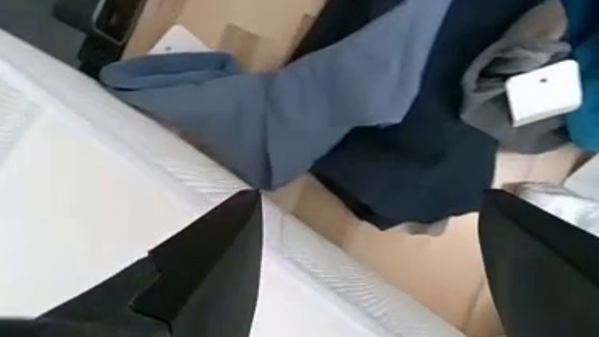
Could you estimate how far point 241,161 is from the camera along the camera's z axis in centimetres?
32.7

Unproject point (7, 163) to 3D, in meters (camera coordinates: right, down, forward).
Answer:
(-0.183, -0.004, 0.335)

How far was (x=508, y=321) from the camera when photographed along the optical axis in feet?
0.30

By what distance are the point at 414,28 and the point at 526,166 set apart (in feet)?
0.46

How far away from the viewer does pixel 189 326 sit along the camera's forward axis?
0.07 m

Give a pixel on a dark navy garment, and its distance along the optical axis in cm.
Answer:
[432, 72], 28.2 cm

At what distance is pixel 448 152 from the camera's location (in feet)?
0.94

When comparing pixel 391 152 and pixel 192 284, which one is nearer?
pixel 192 284

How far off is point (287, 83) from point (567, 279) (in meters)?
0.23

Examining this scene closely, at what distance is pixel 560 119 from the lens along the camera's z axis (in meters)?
0.31

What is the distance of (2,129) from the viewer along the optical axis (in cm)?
31.3

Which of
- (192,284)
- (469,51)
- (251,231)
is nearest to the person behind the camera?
(192,284)

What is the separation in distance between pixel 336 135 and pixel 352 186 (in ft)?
0.10

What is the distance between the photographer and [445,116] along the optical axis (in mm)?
282

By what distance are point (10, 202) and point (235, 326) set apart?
0.991 feet

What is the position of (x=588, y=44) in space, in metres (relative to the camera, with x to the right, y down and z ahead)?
(0.161, -0.069, 0.281)

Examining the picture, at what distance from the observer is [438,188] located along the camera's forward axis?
0.952ft

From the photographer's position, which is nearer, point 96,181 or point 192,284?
point 192,284
